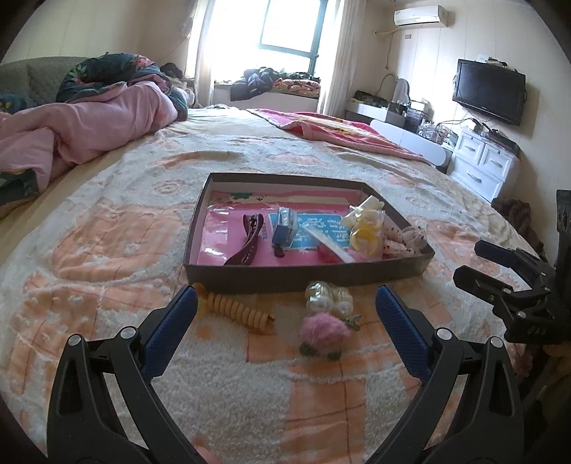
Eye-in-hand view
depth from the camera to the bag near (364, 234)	268 millimeters.
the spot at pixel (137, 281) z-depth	186 millimeters.
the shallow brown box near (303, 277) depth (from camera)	203 millimeters.
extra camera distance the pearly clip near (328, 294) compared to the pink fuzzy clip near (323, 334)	35 millimeters.
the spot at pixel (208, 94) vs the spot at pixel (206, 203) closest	The spot at pixel (206, 203).
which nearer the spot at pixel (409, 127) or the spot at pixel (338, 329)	The spot at pixel (338, 329).
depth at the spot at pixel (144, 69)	766 millimeters.
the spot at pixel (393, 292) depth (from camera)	93 millimeters.
